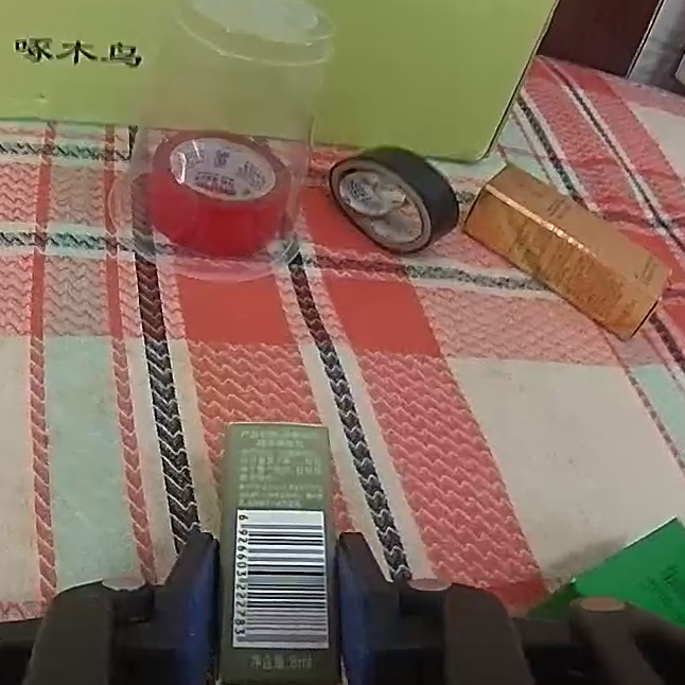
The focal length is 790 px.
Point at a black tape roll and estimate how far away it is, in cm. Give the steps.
Location: (390, 194)
Endpoints: (364, 152), (428, 245)
Size in the image = sqrt((428 - 364)^2 + (245 - 152)^2) = 113 px
Real size: about 4.0 cm
Depth = focal length * real size / size in the image = 790 * 4.0 / 113 = 28.0 cm
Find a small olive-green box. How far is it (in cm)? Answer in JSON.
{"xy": [279, 555], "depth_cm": 14.0}
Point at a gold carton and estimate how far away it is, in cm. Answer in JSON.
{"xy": [571, 252], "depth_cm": 28.0}
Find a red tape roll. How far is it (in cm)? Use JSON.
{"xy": [215, 183], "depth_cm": 23.7}
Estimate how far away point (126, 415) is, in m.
0.20
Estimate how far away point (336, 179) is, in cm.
28.0
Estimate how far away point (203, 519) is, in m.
0.18
